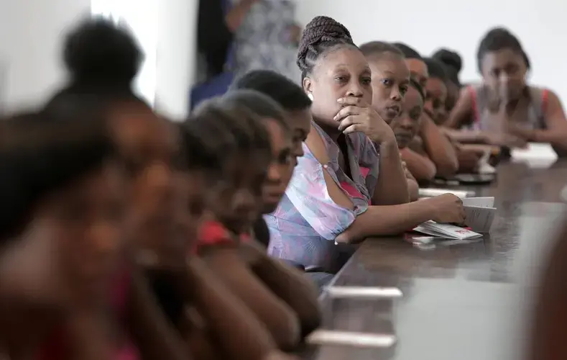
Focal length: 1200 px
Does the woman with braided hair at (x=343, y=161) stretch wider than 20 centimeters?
Yes

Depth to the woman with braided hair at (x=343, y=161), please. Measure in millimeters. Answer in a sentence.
In this image, the depth of the woman with braided hair at (x=343, y=161) is roughly 3907 millimeters.

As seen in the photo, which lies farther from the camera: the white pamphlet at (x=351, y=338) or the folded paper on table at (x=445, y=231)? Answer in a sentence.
Of the two, the white pamphlet at (x=351, y=338) and the folded paper on table at (x=445, y=231), the farther is the folded paper on table.

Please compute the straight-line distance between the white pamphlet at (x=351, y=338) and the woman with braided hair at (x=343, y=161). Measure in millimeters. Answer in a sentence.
Going straight from the white pamphlet at (x=351, y=338) to the woman with braided hair at (x=343, y=161) covers 1339 millimeters.

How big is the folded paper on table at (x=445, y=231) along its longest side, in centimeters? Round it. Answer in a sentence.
Physically, the folded paper on table at (x=445, y=231) is about 22 centimeters in length.

